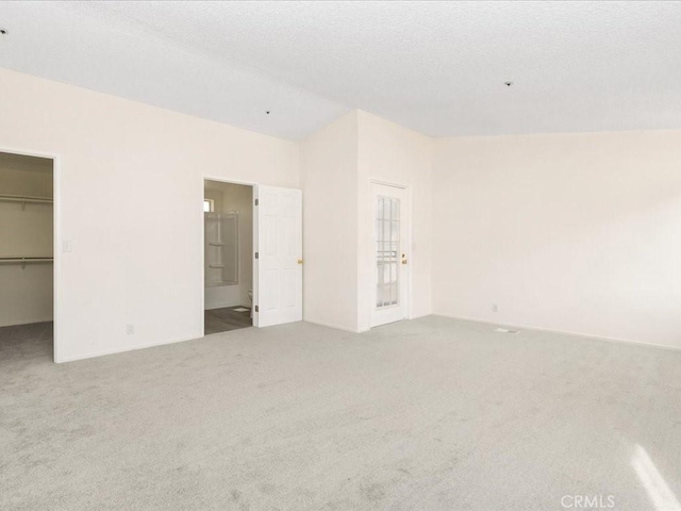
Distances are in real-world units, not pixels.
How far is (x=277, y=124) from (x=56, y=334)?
3.50 m

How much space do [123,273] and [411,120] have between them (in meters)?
4.03

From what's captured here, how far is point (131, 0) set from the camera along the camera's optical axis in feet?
8.74

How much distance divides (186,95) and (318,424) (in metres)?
3.66

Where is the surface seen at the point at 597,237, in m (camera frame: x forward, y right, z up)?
(4.86, 3.25, 0.22)

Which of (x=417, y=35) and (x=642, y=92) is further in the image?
(x=642, y=92)

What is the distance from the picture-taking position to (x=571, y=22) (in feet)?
8.39

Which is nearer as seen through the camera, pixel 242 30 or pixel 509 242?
pixel 242 30

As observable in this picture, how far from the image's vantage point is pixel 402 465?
81.4 inches

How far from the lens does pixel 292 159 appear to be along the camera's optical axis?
591 centimetres

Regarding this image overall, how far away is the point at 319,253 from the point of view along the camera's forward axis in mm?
5641

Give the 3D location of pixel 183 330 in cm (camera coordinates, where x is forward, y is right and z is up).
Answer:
(469, -192, -92)

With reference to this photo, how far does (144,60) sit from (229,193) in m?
4.23

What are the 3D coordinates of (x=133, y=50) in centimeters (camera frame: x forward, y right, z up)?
(334, -180, 178)

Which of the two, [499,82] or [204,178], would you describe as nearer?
[499,82]

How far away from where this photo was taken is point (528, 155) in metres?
5.36

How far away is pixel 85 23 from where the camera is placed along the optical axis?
2.96 metres

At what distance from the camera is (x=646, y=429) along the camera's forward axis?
8.14ft

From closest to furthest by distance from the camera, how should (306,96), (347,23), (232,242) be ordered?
1. (347,23)
2. (306,96)
3. (232,242)

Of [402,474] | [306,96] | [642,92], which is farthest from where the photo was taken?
[306,96]

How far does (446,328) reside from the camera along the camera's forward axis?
5.39m

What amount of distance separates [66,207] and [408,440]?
382 centimetres

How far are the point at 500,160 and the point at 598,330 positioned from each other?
2639 millimetres
